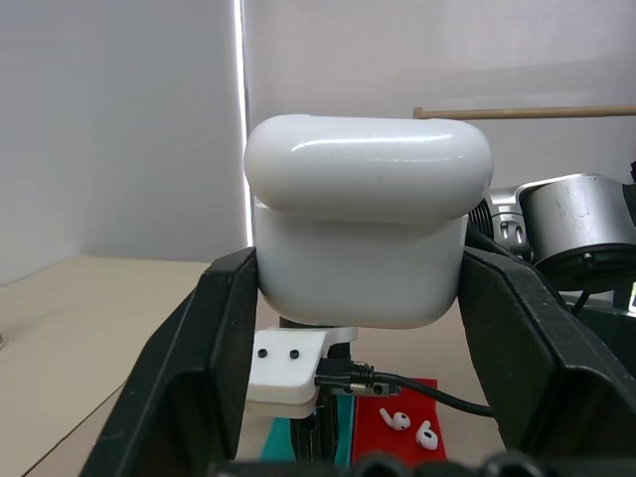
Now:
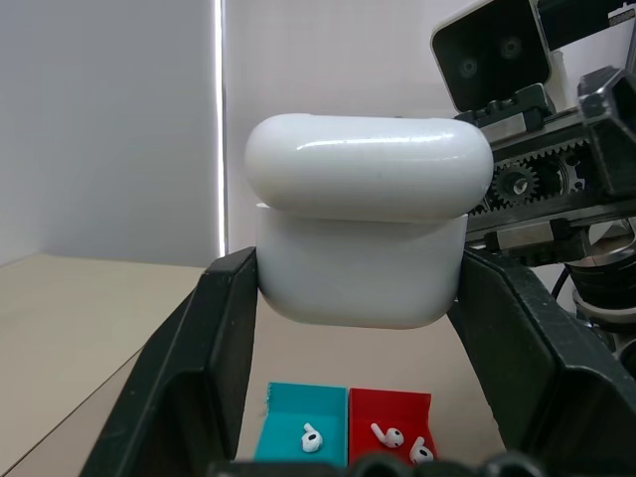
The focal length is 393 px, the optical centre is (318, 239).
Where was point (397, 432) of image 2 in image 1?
[403, 416]
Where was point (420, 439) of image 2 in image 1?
[427, 423]
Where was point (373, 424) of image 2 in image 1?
[381, 409]
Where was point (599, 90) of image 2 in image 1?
moved
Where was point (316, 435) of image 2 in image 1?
hidden
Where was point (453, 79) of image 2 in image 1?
moved
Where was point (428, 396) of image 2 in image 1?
[435, 382]
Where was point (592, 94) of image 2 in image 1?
moved
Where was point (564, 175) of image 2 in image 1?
moved
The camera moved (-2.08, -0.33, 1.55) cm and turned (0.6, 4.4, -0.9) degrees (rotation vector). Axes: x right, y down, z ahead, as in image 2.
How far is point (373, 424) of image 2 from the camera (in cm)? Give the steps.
Same point in image 1: (381, 409)
Lens distortion: small
With the camera's turn undone = (381, 409) rotated by (-0.6, -4.4, 0.9) degrees = (348, 413)
Parallax in x = 348 - 373 = -25 px
Pixels from centre = 348 - 318 = 30 px
Depth = (focal length · move right - pixels from centre · move ahead) / parallax = (393 · (-2.08) - 30 · 1.55) / (-25) = (-817.44 - 46.5) / (-25) = -863.94 / (-25) = 34.6 cm
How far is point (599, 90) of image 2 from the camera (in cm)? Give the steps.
Same point in image 1: it moved, so can't triangulate
Depth by eye ≈ 9.7 cm
